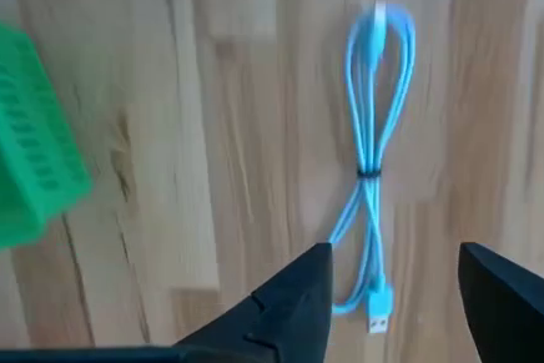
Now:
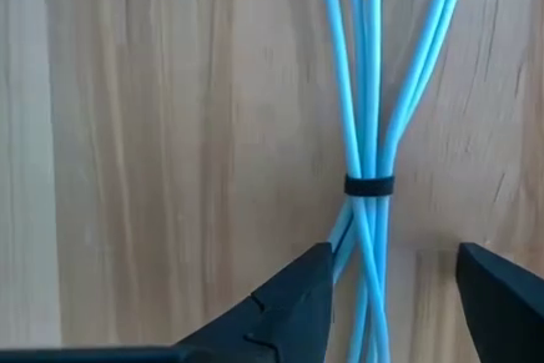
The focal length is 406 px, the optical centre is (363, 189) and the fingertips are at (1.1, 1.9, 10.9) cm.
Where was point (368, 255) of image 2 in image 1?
[369, 206]
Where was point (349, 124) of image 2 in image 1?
[359, 141]
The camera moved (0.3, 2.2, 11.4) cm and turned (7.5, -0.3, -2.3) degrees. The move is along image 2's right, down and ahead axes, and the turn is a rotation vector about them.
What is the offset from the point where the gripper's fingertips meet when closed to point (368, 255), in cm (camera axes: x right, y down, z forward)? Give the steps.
Same point in image 1: (369, 206)
Lens distortion: small
With the camera's turn undone = (369, 206) rotated by (-7.5, 0.3, 2.3) degrees = (369, 260)
Parallax in y = 260 − 255 = 5 px, too small to triangulate
Depth ≈ 10.7 cm
Right of the camera = (x − centre x) × depth / focal length = (368 − 363) × 10.7 / 406 = 0.1 cm
Down from the camera = (y − centre y) × depth / focal length = (255 − 189) × 10.7 / 406 = 1.7 cm
From the fingertips = (right, down, depth) − fingertips = (0.1, 1.7, 10.7) − (1.1, 1.9, 10.9) = (-1.0, -0.2, -0.2) cm
Between the fingers? yes
